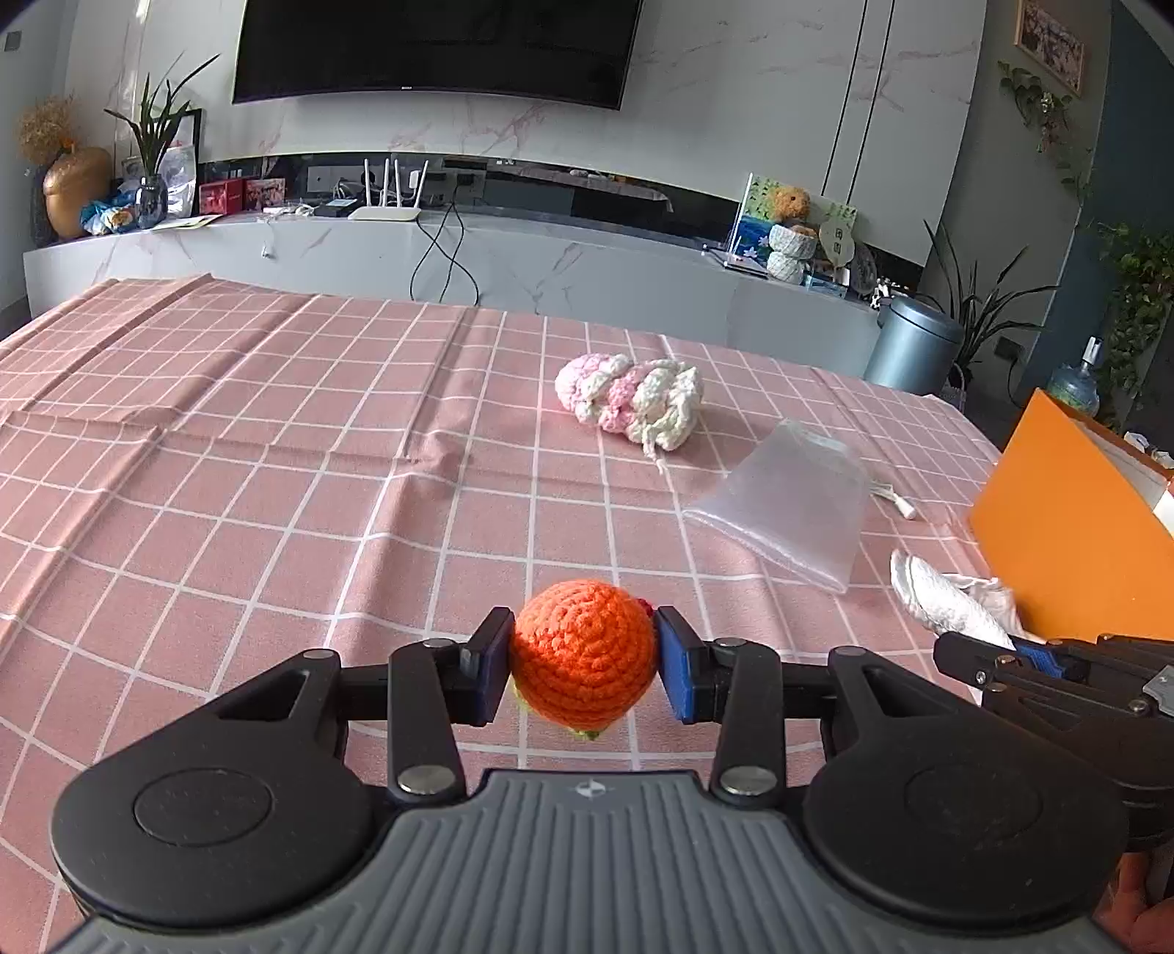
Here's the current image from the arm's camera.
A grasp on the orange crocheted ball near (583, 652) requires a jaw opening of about 0.037 m.
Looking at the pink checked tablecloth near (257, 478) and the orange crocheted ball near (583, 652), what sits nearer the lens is the orange crocheted ball.
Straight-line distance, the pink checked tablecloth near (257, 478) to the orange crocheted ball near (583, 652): 0.220 m.
